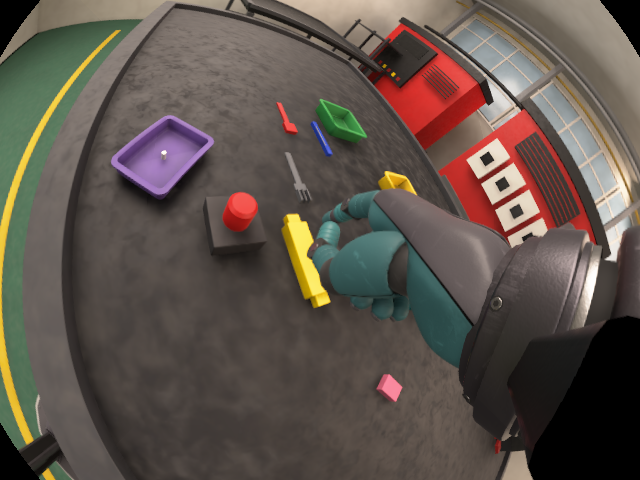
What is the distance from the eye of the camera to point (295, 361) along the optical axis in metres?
0.322

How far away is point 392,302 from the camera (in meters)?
0.130

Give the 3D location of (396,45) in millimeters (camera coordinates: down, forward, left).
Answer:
(-3675, 2877, -1445)

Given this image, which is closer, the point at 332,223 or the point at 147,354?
the point at 332,223

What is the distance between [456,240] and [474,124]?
5659mm

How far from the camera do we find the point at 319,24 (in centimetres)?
248.1

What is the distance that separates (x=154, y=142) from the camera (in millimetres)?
322

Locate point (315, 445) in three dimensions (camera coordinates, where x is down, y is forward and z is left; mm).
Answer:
(346, 260, 8)

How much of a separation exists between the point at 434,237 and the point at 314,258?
0.086 metres

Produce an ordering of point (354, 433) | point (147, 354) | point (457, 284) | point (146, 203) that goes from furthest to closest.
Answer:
point (354, 433) → point (146, 203) → point (147, 354) → point (457, 284)

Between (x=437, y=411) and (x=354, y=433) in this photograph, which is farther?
(x=437, y=411)

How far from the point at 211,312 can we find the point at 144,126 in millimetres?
407

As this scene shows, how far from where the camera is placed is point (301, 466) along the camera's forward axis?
0.747 ft

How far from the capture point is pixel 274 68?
2.447ft

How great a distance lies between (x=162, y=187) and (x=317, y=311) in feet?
1.160

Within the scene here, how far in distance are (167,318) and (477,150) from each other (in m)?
3.414

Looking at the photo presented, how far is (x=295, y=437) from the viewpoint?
0.254 metres

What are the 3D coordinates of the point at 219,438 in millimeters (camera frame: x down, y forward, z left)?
(277, 198, 140)

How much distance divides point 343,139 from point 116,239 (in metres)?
0.732

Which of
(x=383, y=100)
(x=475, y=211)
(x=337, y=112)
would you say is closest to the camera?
(x=337, y=112)

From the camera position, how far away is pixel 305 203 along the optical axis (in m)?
0.489

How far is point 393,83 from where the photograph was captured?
3.232 metres

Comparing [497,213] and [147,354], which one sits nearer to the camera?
[147,354]
